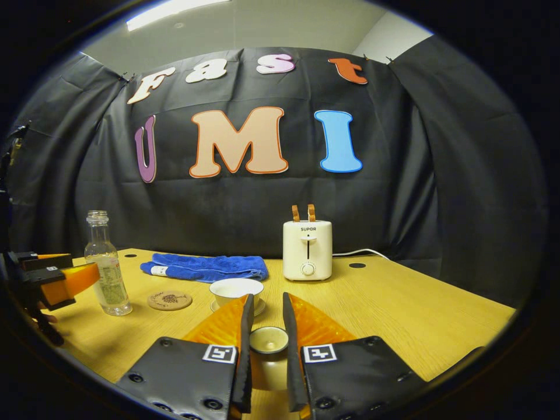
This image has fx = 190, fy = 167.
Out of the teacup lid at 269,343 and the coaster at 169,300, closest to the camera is the teacup lid.
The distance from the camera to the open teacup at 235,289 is 11.3 in.
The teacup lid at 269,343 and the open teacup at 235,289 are 8.7 in apart.
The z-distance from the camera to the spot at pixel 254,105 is 26.6 in.
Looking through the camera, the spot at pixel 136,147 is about 26.8 in away.
